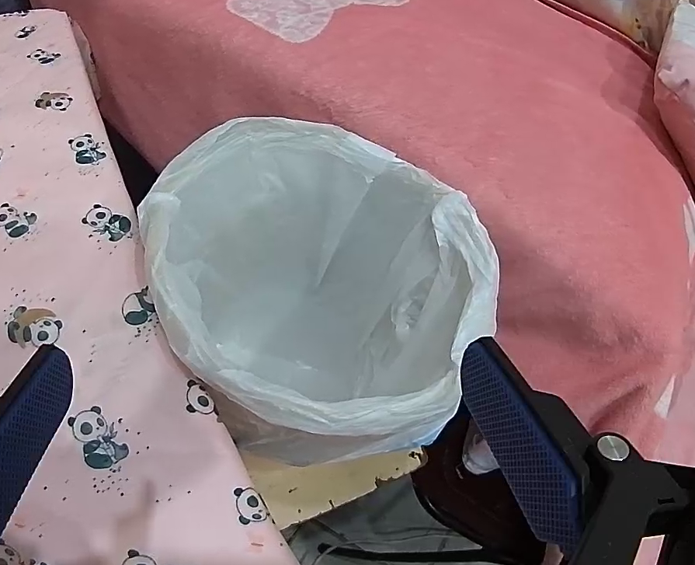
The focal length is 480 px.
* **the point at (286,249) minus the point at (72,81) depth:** 11 centimeters.
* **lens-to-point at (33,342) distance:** 23 centimeters.
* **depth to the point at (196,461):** 23 centimeters.
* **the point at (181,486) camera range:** 22 centimeters.
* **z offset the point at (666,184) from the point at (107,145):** 15 centimeters.
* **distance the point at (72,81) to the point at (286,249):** 27 centimeters.
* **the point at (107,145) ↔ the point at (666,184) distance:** 60 centimeters.
